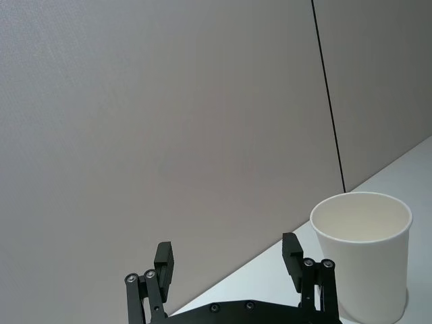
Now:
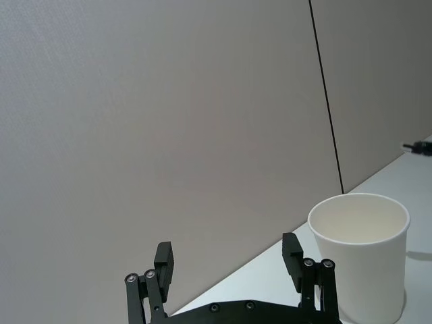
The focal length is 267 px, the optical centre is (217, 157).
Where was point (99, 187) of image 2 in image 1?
[102, 185]
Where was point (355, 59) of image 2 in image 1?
[357, 59]
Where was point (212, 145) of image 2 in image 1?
[214, 144]
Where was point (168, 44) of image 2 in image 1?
[170, 43]
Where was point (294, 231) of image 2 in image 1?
[295, 230]
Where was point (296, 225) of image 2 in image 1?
[298, 224]
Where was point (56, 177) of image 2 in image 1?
[59, 175]
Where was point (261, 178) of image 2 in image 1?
[263, 177]
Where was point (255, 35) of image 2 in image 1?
[257, 34]
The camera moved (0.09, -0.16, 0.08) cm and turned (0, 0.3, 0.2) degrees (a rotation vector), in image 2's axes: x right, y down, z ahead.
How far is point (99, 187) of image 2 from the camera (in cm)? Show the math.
Match in image 1: (102, 185)
Lens distortion: small
Corrected for the turn = (102, 185) rotated by (0, -0.3, -0.2) degrees = (100, 185)
Shift in y = 185 − 187 = -2 px, too small to triangulate
Estimated depth ≈ 29.3 cm
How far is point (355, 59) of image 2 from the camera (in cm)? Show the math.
Match in image 1: (357, 59)
Lens distortion: small
Corrected for the turn = (357, 59) rotated by (0, -0.3, -0.2) degrees = (355, 59)
Shift in x = 355 − 355 = 0 px, too small to triangulate
Estimated depth ≈ 46.0 cm
